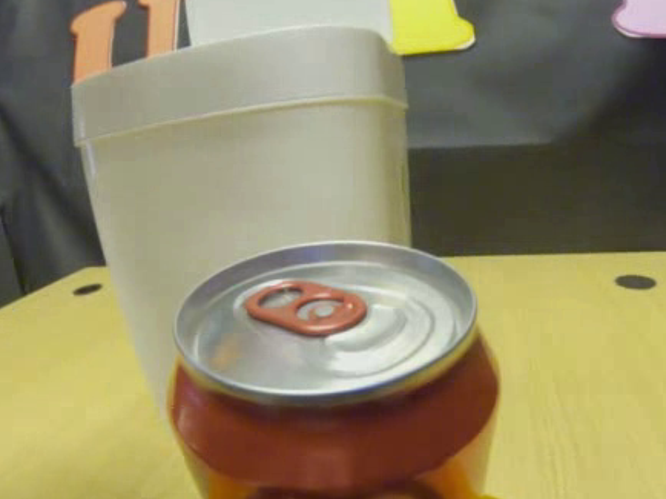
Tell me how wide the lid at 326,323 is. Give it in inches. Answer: About 2.2 in.
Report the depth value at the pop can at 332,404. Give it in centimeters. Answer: I'd say 7.3 cm.
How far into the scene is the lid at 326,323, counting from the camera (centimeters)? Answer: It's roughly 8.6 cm from the lens.
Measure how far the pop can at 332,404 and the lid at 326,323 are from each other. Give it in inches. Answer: It comes to 0.7 in.
